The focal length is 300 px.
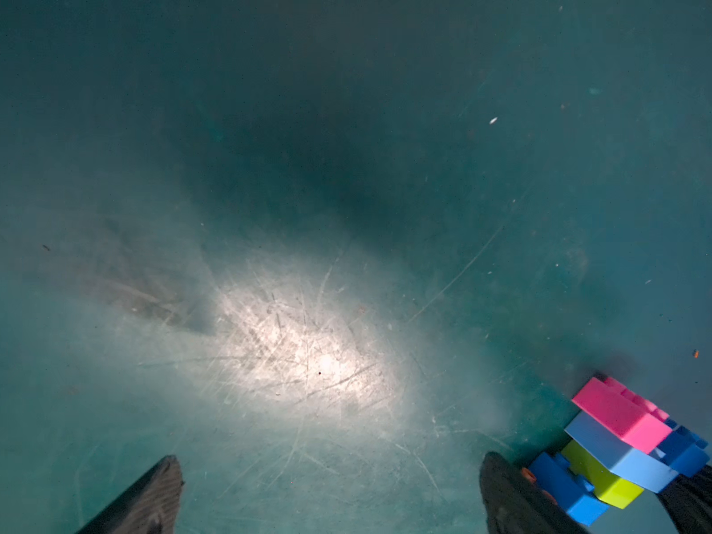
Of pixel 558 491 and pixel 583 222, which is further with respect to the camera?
pixel 558 491

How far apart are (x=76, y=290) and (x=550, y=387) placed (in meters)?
0.24

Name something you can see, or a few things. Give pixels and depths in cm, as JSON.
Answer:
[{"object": "blue brick", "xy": [564, 485], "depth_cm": 20.1}, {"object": "lime green brick", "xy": [601, 476], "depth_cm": 20.0}]

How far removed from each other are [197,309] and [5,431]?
0.319 feet

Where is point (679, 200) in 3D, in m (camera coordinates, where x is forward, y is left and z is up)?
(0.164, -0.158, 0.031)

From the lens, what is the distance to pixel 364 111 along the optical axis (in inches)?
4.31

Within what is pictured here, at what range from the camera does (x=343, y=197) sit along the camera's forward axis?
0.386ft

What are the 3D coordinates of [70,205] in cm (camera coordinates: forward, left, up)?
(9.3, 9.6, 1.9)

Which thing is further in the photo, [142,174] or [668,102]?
[668,102]

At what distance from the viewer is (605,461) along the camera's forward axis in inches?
7.48

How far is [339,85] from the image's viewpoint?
0.10 meters

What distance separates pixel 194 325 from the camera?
4.64 inches

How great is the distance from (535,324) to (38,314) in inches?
8.82

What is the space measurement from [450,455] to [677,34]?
0.702ft

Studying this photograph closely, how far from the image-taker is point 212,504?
0.15 meters

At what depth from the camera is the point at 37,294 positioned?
98mm

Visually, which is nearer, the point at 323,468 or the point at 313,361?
the point at 313,361

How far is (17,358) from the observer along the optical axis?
0.338 ft
